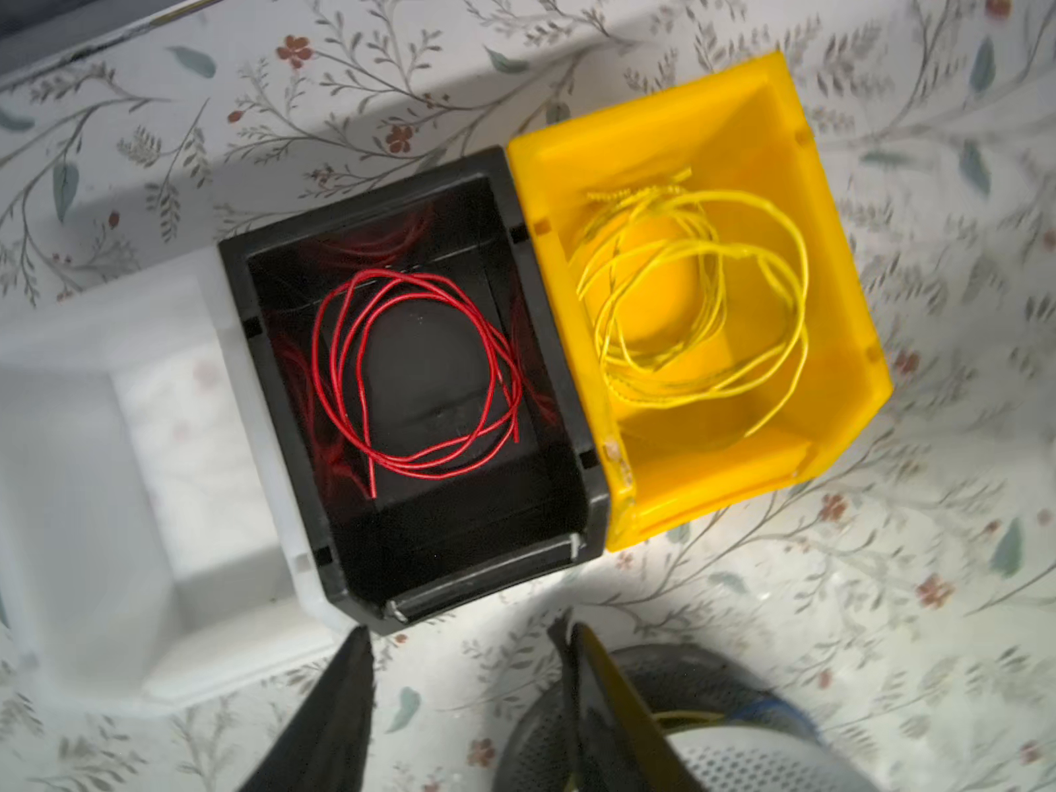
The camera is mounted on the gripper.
With respect to the black bin at (x=420, y=548), is the glossy yellow bin at (x=728, y=127) on the right or the left as seen in the photo? right
Compared with 80 millimeters, is the black bin at (x=420, y=548) narrower? nope
Is the glossy yellow bin at (x=728, y=127) too wide to be grasped by fingers that can open only to 62 millimeters? yep
Reply with right or left: which side of the glossy yellow bin at (x=728, y=127) is the white bin at (x=107, y=414) on in the image? left
Which direction, right or left, gets the grey perforated spool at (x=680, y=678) over to the white bin at (x=107, y=414)? left
